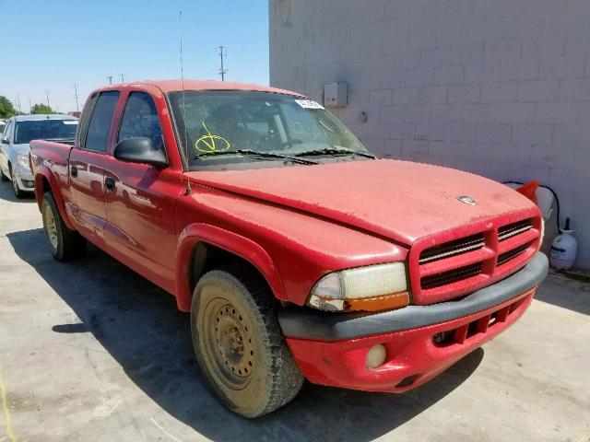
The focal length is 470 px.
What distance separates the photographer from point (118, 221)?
354cm

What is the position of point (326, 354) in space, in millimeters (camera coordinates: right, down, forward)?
(137, 579, 2008)

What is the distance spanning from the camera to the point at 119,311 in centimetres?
387

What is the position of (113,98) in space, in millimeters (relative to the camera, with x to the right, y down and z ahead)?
(-1543, -1048, 3961)

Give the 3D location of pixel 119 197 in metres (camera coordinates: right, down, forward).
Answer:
(-1.30, -0.17, 3.44)

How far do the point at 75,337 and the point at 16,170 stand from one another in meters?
6.93

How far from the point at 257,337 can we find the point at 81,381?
1354mm

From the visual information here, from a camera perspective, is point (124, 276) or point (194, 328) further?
point (124, 276)

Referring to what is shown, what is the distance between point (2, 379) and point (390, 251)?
2520mm

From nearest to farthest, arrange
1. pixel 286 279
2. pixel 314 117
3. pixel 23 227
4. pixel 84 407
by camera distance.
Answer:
pixel 286 279, pixel 84 407, pixel 314 117, pixel 23 227

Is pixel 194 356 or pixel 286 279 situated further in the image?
pixel 194 356

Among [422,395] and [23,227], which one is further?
[23,227]

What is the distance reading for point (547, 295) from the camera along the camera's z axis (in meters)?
4.32

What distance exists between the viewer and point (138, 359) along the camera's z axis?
123 inches

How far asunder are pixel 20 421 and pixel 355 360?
6.06ft

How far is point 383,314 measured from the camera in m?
1.97

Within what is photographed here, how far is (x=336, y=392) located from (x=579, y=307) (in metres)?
2.59

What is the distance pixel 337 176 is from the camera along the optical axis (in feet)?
9.14

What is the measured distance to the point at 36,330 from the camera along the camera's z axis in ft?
11.6

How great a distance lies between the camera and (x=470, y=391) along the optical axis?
9.05 ft

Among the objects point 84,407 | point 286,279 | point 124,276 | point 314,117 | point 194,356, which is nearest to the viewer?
point 286,279

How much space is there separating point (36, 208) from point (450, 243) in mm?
8193

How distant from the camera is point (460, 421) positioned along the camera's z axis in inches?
98.0
